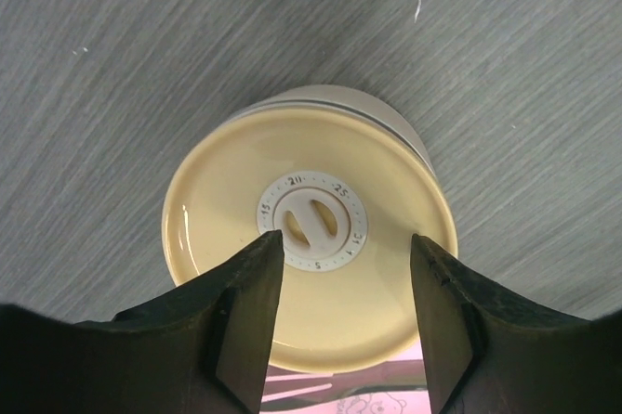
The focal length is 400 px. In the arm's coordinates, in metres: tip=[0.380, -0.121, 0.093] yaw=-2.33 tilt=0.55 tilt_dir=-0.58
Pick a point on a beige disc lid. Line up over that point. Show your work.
Beige disc lid: at (345, 318)
Going straight down, the gripper lands at: (347, 234)
Gap right in the image: about -0.001 m
Gap up in the image: about -0.041 m
Image right, in the arm's axes = (cos(yaw), sin(yaw)) = (cos(-2.33), sin(-2.33)) = (-0.688, -0.725)
Image up, in the arm's axes = (-sin(yaw), cos(yaw)) = (0.725, -0.688)
Move = gap right * image right + gap up * image up = -0.001 * (-0.688, -0.725) + (-0.041) * (0.725, -0.688) = (-0.029, 0.029) m
New position = tip + move = (0.380, -0.121) + (-0.029, 0.029) = (0.351, -0.092) m
Distance to move = sqrt((-0.029)^2 + 0.029^2) = 0.041 m
Lined up already (within 0.02 m)? 0.041 >= 0.02, so no
